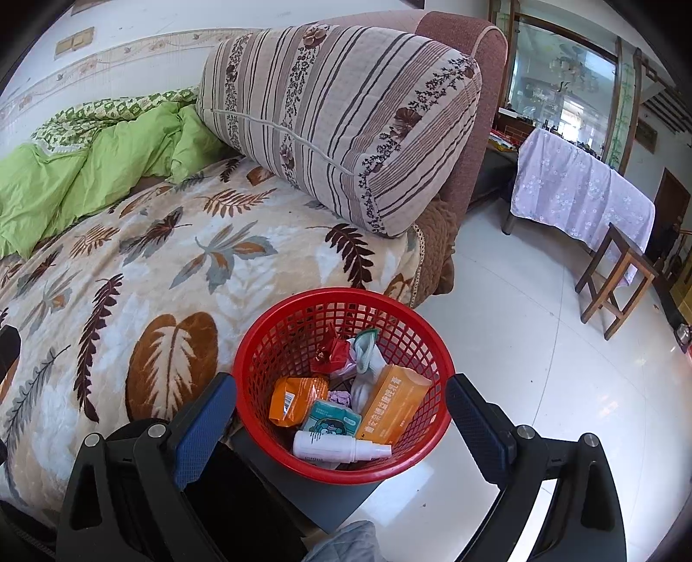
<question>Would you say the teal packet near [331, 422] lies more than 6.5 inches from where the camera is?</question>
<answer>yes</answer>
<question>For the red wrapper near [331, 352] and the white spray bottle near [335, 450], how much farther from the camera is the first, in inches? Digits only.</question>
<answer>1.8</answer>
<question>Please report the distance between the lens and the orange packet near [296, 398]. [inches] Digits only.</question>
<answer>10.6</answer>
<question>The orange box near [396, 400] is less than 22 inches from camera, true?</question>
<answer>yes</answer>
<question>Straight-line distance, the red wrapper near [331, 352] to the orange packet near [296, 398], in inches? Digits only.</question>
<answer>2.5</answer>
